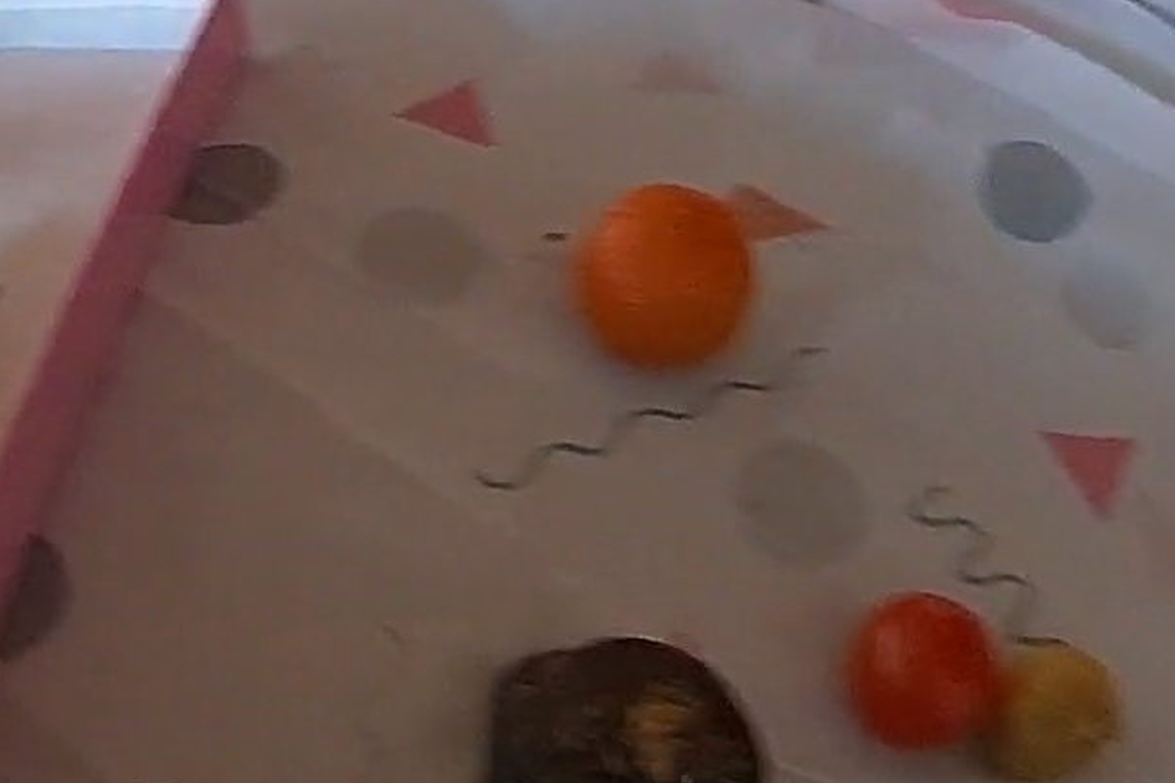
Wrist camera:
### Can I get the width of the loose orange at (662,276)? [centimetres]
About 3.9 centimetres.

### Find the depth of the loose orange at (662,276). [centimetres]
About 23.5 centimetres.

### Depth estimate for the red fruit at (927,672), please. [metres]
About 0.201 metres.

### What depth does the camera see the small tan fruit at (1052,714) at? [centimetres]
About 19.5 centimetres.

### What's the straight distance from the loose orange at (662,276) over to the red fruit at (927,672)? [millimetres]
About 94 millimetres.

